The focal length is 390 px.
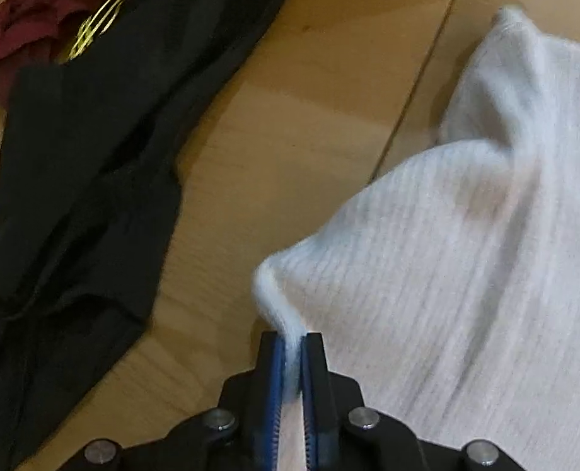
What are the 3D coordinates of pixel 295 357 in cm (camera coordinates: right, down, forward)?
(0.2, 3.9, 12.0)

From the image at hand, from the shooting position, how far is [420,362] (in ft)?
0.40

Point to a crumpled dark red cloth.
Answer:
(6, 34)

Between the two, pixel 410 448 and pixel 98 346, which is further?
pixel 98 346

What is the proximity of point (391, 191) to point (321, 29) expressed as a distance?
0.448 ft

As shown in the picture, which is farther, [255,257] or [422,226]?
[255,257]

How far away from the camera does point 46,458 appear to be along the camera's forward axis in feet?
0.56

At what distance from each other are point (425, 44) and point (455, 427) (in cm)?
19.8

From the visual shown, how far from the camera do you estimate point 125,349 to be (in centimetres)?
17.9

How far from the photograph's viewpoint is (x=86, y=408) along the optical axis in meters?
0.18

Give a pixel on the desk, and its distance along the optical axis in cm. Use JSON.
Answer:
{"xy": [322, 72], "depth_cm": 20.4}

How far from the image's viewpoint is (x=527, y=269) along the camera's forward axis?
125 mm

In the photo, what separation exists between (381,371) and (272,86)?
0.524 ft

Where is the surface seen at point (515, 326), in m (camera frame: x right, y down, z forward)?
(0.081, 0.032, 0.120)

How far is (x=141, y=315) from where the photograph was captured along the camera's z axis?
179mm

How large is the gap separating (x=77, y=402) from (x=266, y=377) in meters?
0.14

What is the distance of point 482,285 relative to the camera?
126mm

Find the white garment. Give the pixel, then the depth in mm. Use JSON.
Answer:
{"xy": [542, 231], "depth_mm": 128}

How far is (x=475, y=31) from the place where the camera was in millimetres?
195

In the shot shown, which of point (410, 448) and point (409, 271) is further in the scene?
point (409, 271)
